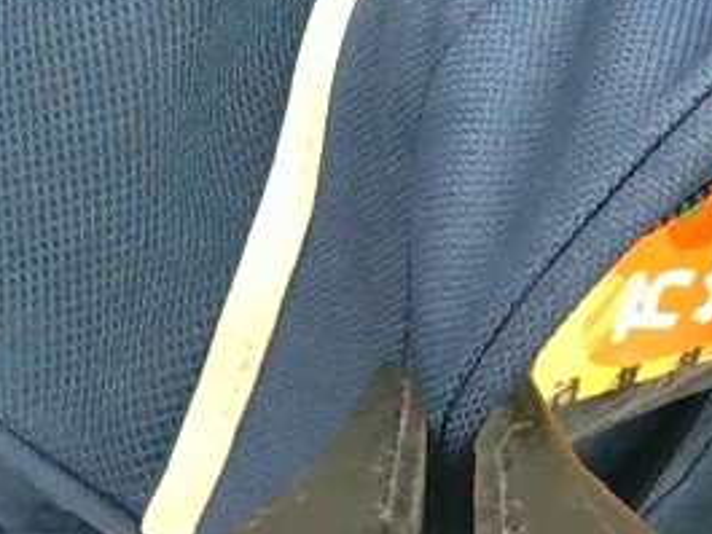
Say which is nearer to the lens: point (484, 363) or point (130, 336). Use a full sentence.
Weighing point (484, 363) against point (130, 336) for camera distance, the nearer is point (484, 363).
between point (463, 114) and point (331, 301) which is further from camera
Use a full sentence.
Depth comparison of point (463, 114) and point (331, 301): the farther is point (331, 301).
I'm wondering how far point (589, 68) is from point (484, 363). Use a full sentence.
A string stretched from point (484, 363) to point (589, 68) would measure 33 millimeters.
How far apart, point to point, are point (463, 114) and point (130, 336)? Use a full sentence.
distance from point (463, 114) to point (130, 336) is roughly 87 millimeters
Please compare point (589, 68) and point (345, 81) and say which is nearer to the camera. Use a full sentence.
From the camera's viewpoint, the closer of point (589, 68) and point (345, 81) is point (589, 68).
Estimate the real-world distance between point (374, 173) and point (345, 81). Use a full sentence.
distance from point (374, 173) to point (345, 81) is roughly 13 millimeters
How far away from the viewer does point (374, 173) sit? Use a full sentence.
From the viewpoint of this photo, point (374, 173) is 142 millimeters away.
